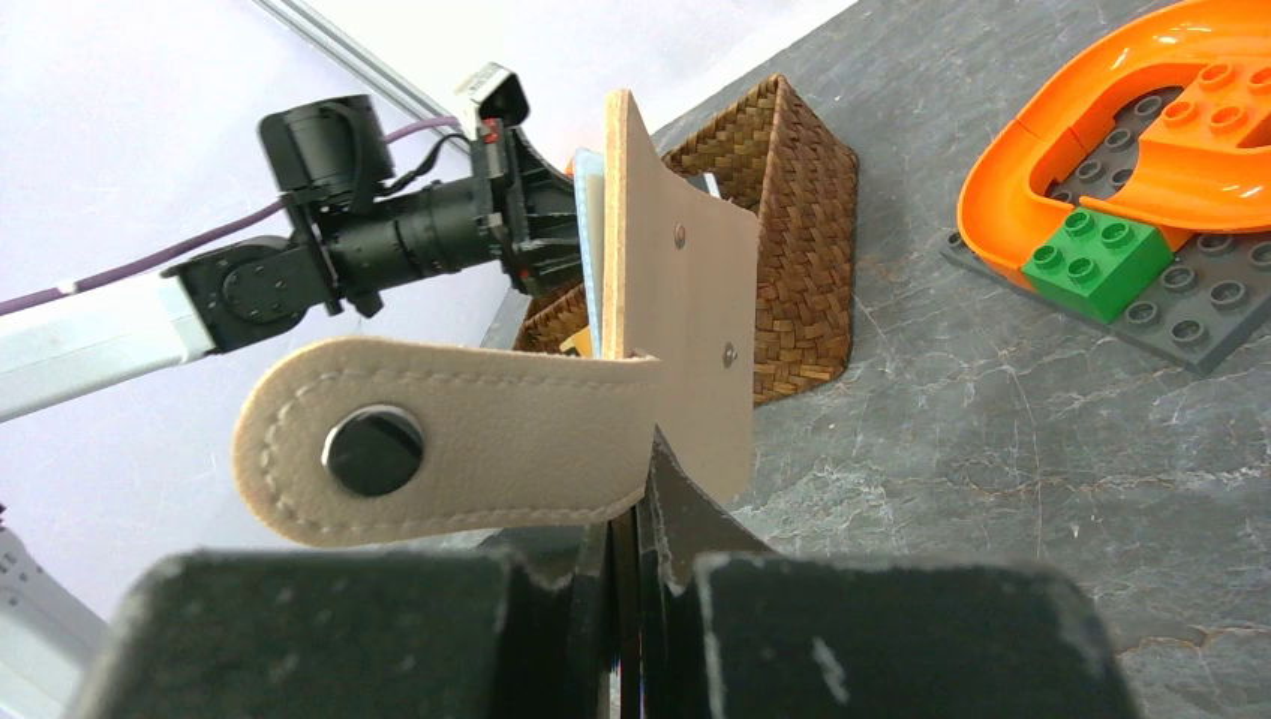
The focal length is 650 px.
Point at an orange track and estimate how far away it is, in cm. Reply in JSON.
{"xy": [1193, 45], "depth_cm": 24.3}
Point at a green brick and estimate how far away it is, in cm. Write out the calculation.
Location: (1105, 255)
Endpoints: (1061, 227), (1135, 295)
Span in pixels = sqrt((1135 - 1061)**2 + (295 - 227)**2) = 100 px
Real span ~ 3.5 cm
Distance = focal length * real span / span in pixels = 650 * 3.5 / 100 = 22.8 cm
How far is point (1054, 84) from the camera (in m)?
0.287
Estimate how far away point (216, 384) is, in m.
0.775
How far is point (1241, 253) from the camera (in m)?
0.211
